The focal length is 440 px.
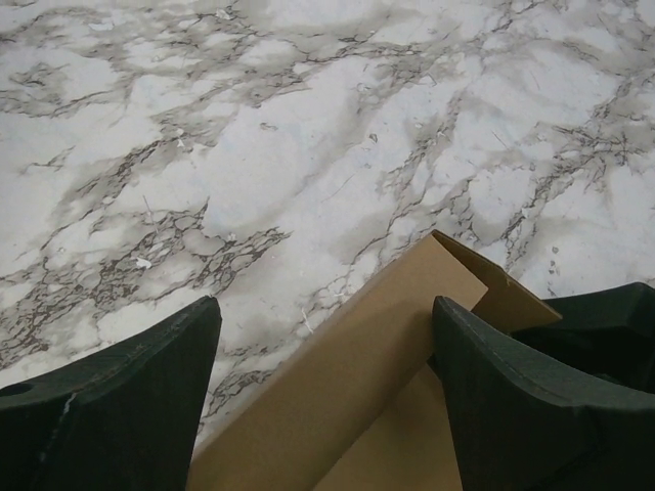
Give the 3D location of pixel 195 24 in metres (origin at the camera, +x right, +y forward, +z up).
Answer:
(-0.099, 0.338, 0.167)

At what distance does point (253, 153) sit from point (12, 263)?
0.158 m

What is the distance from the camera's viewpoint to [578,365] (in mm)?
193

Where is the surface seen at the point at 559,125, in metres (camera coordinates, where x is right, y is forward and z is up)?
(0.204, 0.381, 0.106)

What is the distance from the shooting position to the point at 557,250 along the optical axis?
0.338 meters

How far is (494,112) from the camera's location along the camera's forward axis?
371mm

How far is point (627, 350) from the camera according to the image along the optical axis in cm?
16.5

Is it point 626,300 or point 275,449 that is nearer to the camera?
point 275,449

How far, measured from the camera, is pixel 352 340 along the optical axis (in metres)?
0.144

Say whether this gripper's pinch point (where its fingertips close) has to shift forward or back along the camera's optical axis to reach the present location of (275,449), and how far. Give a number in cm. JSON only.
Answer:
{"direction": "back", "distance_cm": 2.0}

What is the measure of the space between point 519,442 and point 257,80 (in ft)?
1.027

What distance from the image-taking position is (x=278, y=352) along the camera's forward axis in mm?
272

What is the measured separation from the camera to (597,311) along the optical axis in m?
0.172

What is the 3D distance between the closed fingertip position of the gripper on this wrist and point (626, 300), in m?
0.116

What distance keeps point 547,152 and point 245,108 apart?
25.0 cm

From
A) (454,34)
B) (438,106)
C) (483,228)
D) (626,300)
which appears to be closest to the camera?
(626,300)

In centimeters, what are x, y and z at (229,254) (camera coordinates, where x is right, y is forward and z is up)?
(-6.2, 28.6, -0.6)

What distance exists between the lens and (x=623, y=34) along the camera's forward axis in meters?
0.442

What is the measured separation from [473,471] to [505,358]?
33 millimetres

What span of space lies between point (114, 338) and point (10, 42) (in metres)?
0.213

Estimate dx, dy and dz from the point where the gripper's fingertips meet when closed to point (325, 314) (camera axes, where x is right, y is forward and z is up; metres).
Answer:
(0.000, 0.137, -0.024)

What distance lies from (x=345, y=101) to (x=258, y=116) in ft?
0.226

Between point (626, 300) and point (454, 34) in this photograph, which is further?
point (454, 34)

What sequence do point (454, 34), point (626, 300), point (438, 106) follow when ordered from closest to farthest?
point (626, 300), point (438, 106), point (454, 34)

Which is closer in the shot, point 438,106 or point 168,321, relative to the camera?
point 168,321

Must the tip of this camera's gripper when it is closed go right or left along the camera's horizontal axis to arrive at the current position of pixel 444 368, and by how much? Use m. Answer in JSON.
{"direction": "right", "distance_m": 0.036}

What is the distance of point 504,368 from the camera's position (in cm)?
8.5
